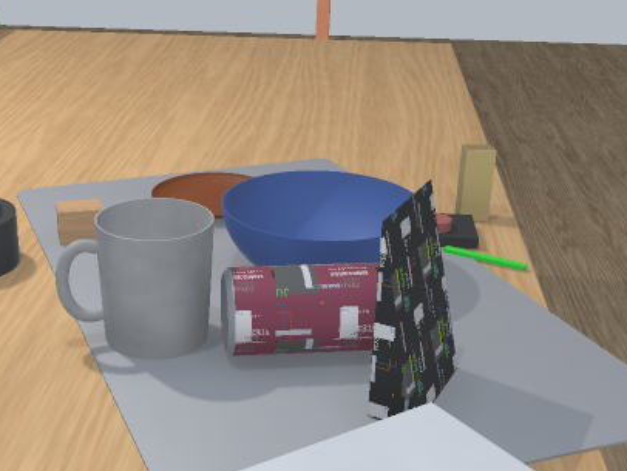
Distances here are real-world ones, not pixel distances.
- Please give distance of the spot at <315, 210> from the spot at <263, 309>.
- 25.7 cm
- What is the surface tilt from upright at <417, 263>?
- 13°
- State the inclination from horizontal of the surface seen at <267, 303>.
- 55°
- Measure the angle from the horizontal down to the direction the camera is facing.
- 22°
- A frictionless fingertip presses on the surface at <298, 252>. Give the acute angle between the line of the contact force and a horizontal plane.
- 12°
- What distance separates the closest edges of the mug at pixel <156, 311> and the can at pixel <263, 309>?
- 0.8 cm
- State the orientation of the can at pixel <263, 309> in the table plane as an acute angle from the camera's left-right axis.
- 10°
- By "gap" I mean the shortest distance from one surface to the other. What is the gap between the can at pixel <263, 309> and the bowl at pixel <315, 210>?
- 2.3 cm
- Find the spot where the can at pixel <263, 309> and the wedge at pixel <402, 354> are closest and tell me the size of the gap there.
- 1.2 cm
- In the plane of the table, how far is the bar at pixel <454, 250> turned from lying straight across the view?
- 29°
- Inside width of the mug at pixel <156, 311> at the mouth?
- 8.6 cm
